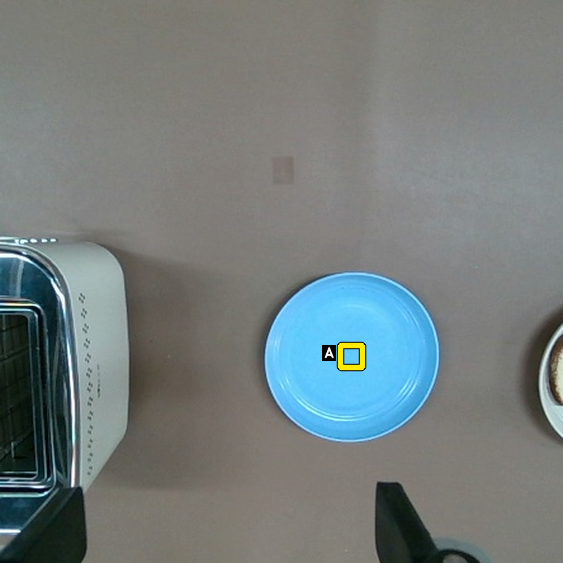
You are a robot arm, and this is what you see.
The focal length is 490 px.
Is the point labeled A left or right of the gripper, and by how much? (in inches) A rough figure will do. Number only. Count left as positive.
-4
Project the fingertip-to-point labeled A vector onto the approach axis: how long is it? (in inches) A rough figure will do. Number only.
16
